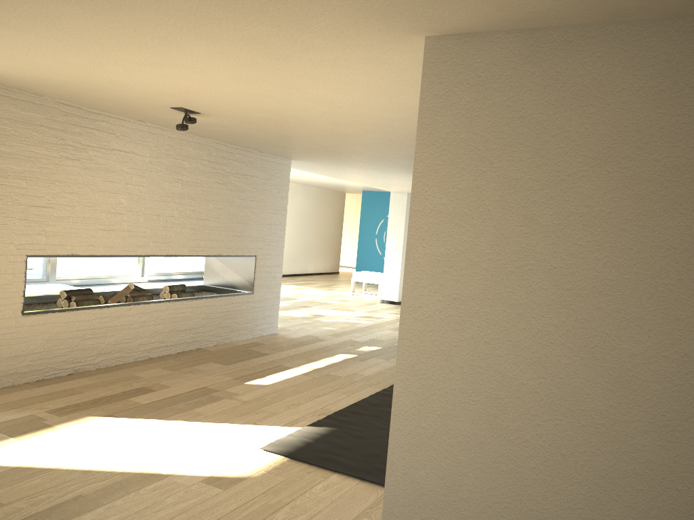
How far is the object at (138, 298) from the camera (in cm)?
532.0
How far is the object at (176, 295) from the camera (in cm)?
582.3
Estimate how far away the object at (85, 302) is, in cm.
481.6
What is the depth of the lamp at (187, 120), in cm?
413.6
